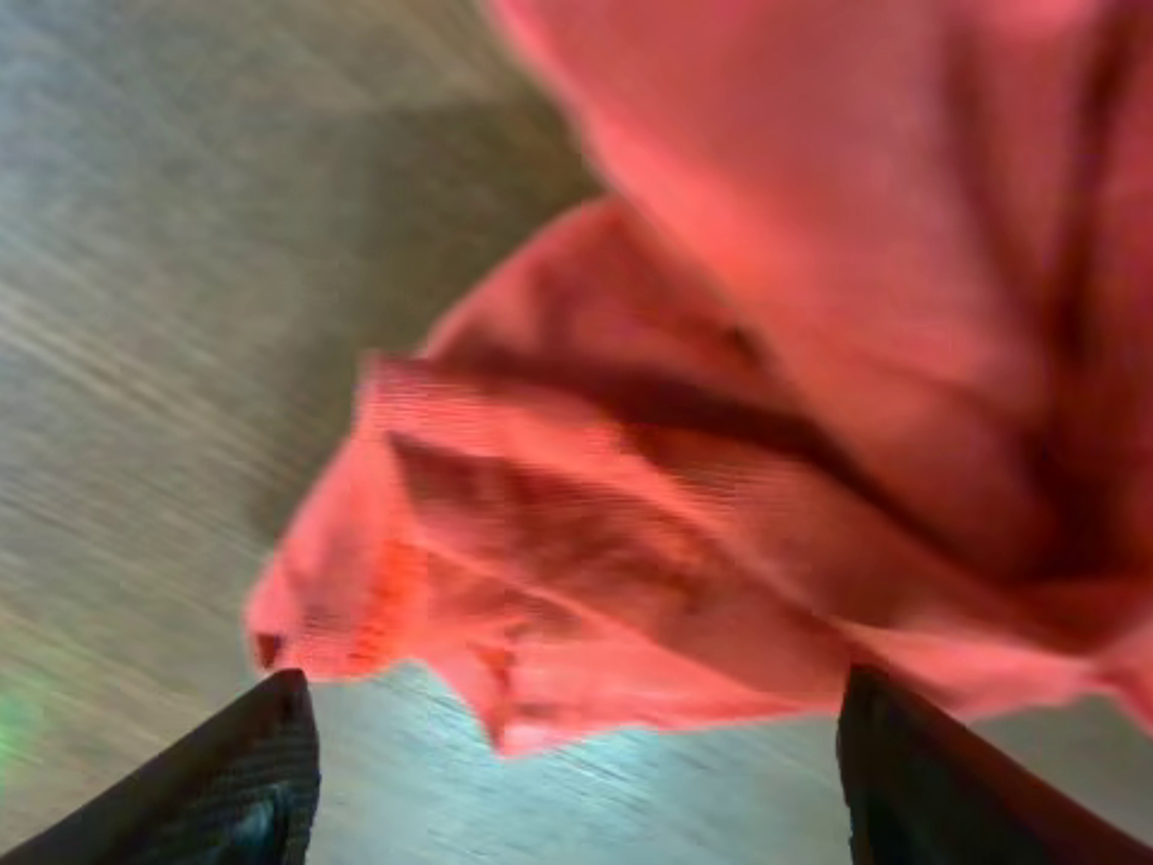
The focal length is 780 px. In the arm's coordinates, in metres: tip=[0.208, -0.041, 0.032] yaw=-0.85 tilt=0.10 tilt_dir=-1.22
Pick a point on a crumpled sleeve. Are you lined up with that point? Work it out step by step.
Crumpled sleeve: at (536, 553)
Spot straight below the gripper: (553, 503)
Offset right in the picture ≈ -0.004 m
Offset up in the picture ≈ 0.017 m, ignoring height (the point only appears below the landing spot because of the viewpoint)
Picture right, in the arm's axes = (cos(yaw), sin(yaw)) = (cos(-0.85), sin(-0.85)) = (0.660, -0.751)
Picture up, in the arm's axes = (-sin(yaw), cos(yaw)) = (0.751, 0.660)
Move = offset right * picture right + offset up * picture up = -0.004 * (0.660, -0.751) + 0.017 * (0.751, 0.660) = (0.010, 0.014) m
Goal = tip + move = (0.208, -0.041) + (0.010, 0.014) = (0.218, -0.027) m
Distance to move = sqrt(0.010^2 + 0.014^2) = 0.017 m
Lined up (within 0.02 m)? 0.017 < 0.02, so yes
